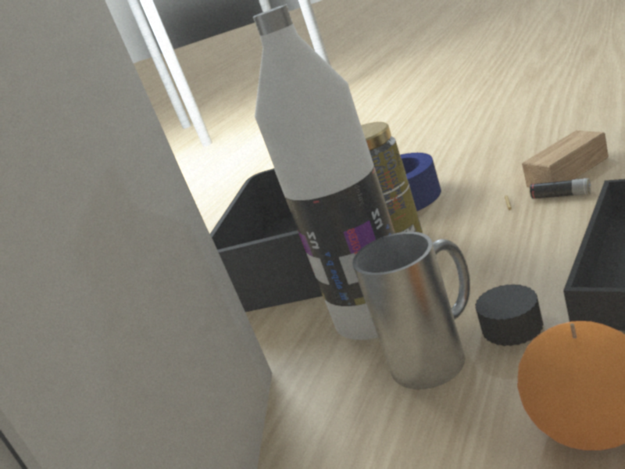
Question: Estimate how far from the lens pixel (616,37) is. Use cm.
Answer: about 125 cm

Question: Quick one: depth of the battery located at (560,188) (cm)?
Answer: about 71 cm

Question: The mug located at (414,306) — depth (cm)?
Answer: about 48 cm

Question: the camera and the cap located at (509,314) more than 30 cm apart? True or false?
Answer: true

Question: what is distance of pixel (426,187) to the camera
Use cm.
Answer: about 82 cm

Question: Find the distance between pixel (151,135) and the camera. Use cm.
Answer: about 48 cm

